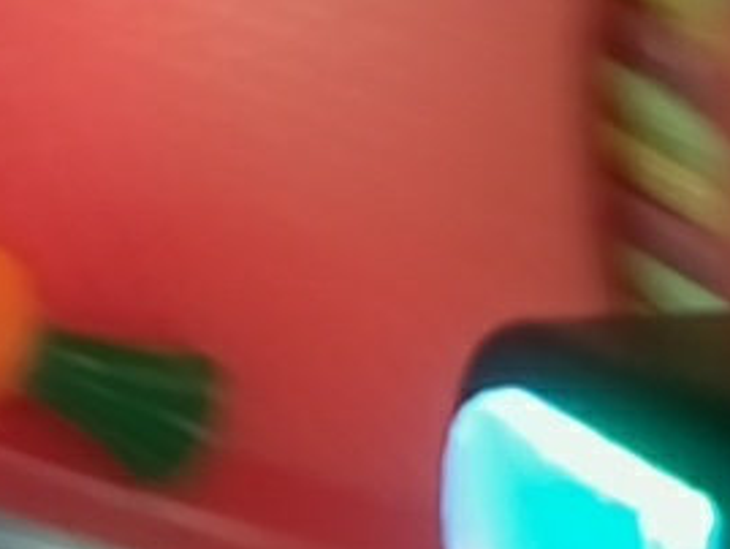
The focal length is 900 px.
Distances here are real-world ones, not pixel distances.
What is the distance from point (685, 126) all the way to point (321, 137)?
0.062 m

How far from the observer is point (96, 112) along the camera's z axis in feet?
0.480

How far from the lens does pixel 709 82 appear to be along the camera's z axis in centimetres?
16.6

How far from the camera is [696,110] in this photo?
0.544 feet

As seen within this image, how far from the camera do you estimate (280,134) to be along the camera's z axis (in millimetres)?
158

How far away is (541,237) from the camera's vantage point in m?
0.176

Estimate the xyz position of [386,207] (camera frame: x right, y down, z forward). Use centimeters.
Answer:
(0.4, -1.2, 16.6)

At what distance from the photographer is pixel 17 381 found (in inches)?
5.09

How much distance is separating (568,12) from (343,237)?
0.195 ft

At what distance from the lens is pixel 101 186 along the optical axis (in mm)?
148

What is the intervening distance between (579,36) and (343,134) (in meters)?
0.049

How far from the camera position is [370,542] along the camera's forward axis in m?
0.160

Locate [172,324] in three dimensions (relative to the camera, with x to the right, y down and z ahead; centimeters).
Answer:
(-3.2, 0.9, 15.5)

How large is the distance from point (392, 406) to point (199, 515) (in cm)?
4.2

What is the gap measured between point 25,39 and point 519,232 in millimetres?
95

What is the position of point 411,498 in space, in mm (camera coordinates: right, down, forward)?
(8, 40, 174)

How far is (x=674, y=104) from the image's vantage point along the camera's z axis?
165 millimetres

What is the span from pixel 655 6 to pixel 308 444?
97 millimetres
